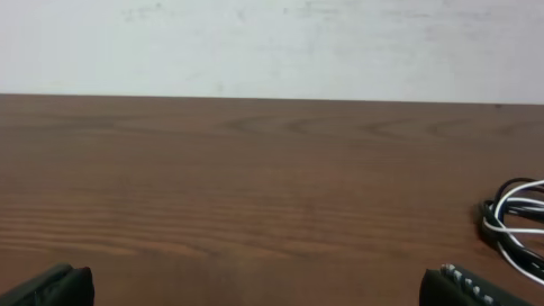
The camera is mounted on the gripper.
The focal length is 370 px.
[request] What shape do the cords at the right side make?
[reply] Rounded loops
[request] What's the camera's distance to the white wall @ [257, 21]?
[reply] 555mm
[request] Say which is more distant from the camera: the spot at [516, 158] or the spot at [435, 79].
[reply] The spot at [435, 79]
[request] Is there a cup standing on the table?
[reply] No, there is no cup on the table.
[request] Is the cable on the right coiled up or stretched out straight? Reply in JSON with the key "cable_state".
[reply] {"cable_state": "coiled up"}
